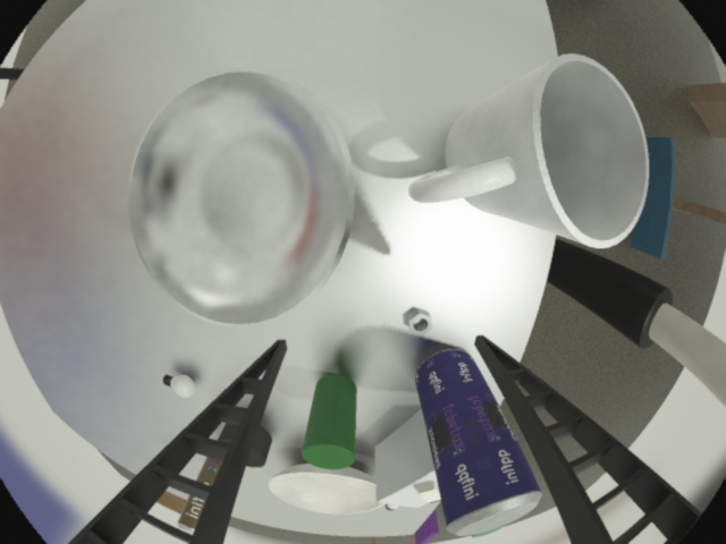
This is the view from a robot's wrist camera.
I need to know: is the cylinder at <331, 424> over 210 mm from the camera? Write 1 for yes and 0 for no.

0

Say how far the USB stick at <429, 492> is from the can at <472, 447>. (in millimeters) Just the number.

94

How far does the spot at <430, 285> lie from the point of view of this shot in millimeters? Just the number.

176

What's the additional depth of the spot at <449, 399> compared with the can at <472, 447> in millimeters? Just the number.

38

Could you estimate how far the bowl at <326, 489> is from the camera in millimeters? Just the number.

273

